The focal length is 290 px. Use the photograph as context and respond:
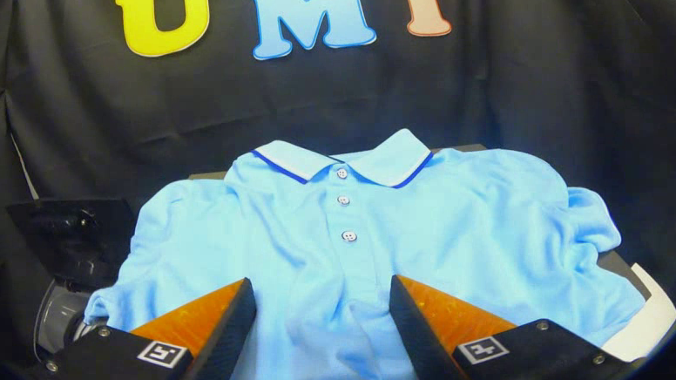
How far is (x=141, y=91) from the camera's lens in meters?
0.634

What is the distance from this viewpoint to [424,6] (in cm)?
68.0

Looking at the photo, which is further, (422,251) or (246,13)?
(246,13)

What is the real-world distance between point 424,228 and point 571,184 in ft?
2.638

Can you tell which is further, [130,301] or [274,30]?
[274,30]

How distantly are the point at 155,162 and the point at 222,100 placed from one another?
0.297m

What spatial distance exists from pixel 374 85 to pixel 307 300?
767mm

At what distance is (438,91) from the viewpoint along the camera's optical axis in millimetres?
821

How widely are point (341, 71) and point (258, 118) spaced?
282mm

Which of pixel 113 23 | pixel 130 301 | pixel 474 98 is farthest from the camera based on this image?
pixel 474 98

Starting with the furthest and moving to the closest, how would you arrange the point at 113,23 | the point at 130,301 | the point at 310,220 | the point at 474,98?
the point at 474,98, the point at 113,23, the point at 310,220, the point at 130,301

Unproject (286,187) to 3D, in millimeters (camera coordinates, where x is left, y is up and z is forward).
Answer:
(44, 2, 241)

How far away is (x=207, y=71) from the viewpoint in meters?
0.674

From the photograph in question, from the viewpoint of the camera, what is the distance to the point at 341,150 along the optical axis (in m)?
0.847

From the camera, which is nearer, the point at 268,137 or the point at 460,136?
the point at 268,137

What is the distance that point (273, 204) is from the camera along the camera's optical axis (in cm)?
22.4

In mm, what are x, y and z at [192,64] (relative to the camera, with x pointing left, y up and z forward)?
(407, 400, 652)

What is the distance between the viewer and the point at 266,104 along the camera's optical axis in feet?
2.456

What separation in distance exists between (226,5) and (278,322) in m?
0.864

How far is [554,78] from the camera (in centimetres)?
59.3

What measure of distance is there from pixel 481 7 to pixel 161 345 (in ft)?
3.714

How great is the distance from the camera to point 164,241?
0.196 metres

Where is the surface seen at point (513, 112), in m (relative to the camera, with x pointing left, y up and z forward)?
(-0.566, 0.269, 0.756)
